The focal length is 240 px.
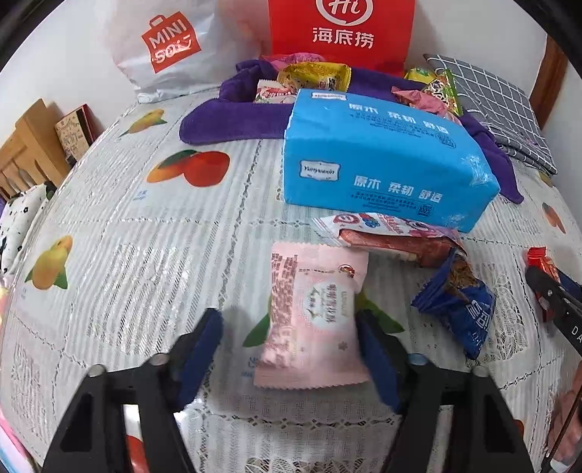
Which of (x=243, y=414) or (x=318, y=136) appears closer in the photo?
(x=243, y=414)

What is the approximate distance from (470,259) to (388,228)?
0.087 metres

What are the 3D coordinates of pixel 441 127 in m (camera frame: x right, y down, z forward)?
(0.114, -0.085, 0.138)

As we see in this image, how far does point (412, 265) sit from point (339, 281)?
6.2 cm

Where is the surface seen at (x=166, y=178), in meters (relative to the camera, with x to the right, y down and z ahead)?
(-0.113, -0.055, 0.189)

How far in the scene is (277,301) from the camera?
0.111 meters

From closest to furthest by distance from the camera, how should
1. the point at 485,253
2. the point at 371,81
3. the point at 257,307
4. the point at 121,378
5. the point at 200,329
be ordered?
the point at 121,378 → the point at 200,329 → the point at 257,307 → the point at 485,253 → the point at 371,81

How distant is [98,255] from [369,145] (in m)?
0.212

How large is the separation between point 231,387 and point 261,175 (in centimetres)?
15.5

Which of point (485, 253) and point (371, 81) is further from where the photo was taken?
point (371, 81)

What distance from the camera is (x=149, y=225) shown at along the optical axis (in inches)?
6.24

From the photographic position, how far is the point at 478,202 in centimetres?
12.9

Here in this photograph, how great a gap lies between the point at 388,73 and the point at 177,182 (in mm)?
370

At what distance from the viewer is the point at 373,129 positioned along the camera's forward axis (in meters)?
0.127

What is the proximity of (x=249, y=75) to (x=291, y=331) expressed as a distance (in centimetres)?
30.8

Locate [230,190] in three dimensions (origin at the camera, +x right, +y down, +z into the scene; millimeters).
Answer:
(-47, -37, 178)

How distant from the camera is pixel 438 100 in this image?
0.675 feet

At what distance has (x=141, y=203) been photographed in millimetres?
172

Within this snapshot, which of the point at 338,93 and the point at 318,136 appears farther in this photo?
the point at 338,93

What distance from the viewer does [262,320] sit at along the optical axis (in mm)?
119

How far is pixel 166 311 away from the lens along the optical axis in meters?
0.120

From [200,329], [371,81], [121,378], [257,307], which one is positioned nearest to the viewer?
[121,378]

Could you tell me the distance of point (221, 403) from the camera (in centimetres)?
9.2
